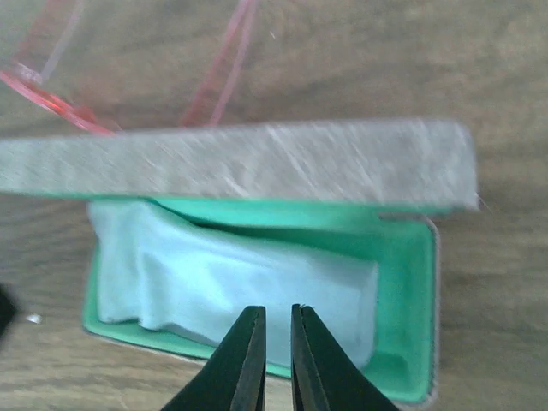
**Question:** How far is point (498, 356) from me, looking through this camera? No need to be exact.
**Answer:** 0.12 metres

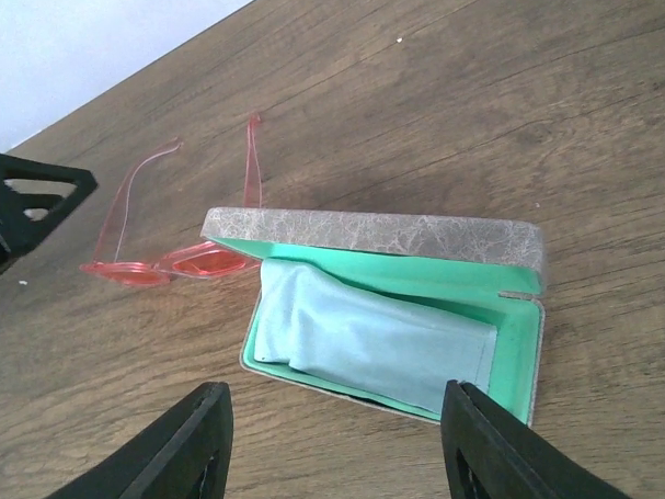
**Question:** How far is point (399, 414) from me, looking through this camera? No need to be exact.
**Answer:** 0.22 metres

